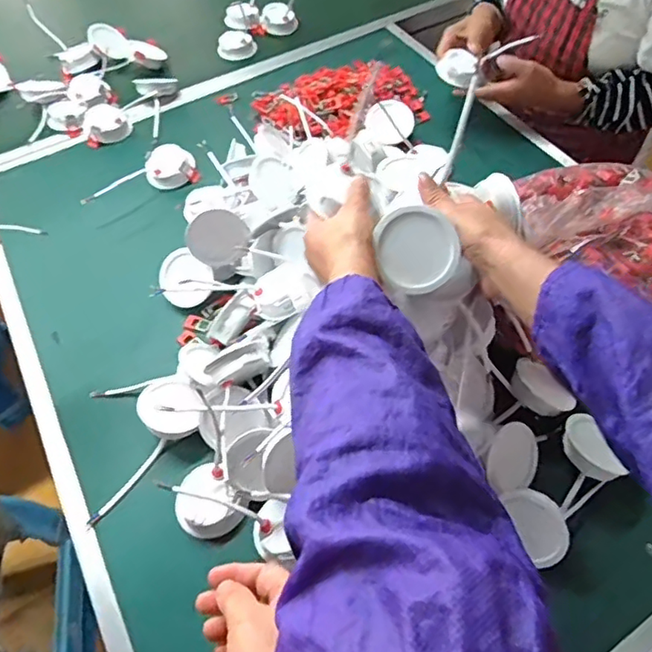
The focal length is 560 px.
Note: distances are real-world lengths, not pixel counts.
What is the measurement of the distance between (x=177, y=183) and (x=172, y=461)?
0.43 metres

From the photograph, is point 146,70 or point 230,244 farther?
point 146,70

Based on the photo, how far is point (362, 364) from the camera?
1.081 ft

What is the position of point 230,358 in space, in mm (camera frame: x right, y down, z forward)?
(-97, 32, 587)

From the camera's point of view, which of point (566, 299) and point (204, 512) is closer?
point (566, 299)

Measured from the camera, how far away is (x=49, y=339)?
2.387ft

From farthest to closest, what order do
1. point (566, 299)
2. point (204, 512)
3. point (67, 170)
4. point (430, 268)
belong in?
point (67, 170) → point (204, 512) → point (430, 268) → point (566, 299)

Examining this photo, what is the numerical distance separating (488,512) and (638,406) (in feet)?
0.36

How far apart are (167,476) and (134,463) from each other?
0.05 metres

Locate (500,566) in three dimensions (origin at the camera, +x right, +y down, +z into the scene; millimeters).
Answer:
(69, 94, 224)

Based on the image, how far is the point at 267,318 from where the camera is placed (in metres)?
0.64

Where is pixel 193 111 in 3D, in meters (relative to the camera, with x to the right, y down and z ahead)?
(-0.233, -0.380, 0.996)

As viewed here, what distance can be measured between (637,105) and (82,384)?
879 millimetres

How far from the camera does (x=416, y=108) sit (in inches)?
36.31

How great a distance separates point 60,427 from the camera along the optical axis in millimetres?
660

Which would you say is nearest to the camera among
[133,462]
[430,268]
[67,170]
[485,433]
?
[430,268]

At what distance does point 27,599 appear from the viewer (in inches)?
49.46

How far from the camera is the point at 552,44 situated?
0.86 meters

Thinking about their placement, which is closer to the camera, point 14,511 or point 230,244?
point 230,244

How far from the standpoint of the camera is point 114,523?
1.953ft

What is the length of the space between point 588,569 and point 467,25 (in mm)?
782

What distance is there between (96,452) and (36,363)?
0.491 ft

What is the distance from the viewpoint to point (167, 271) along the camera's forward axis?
2.347ft
